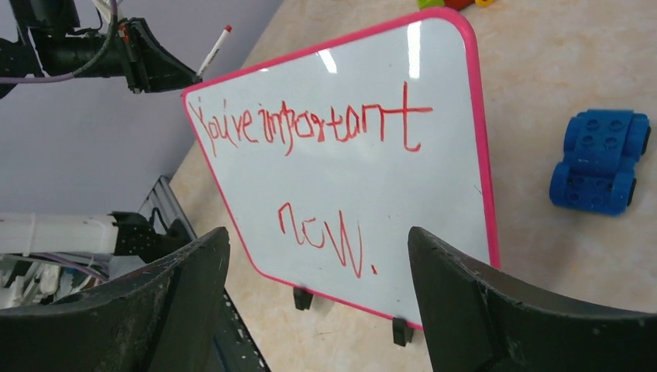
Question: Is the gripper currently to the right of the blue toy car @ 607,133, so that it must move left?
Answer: no

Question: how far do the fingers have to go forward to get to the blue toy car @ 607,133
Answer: 5.5 inches

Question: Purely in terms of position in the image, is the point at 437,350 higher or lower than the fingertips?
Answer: lower

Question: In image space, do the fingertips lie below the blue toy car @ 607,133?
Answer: yes

